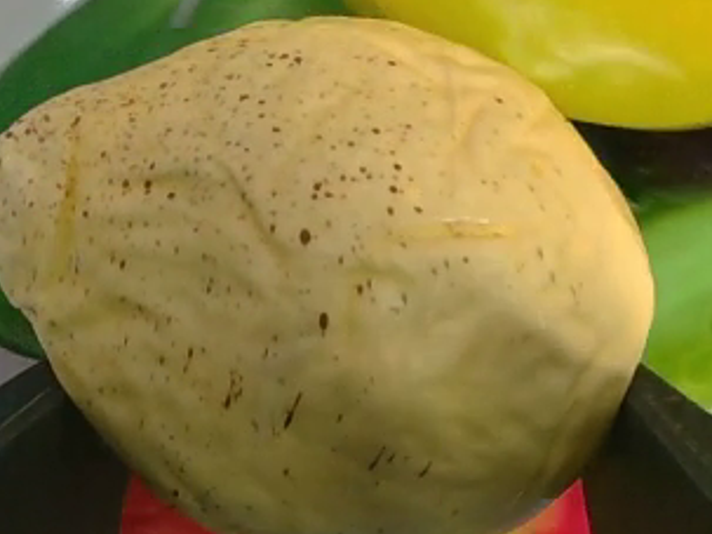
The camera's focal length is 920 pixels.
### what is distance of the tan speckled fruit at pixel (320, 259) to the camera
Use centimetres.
9.4 cm

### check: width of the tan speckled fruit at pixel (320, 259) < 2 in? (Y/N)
N

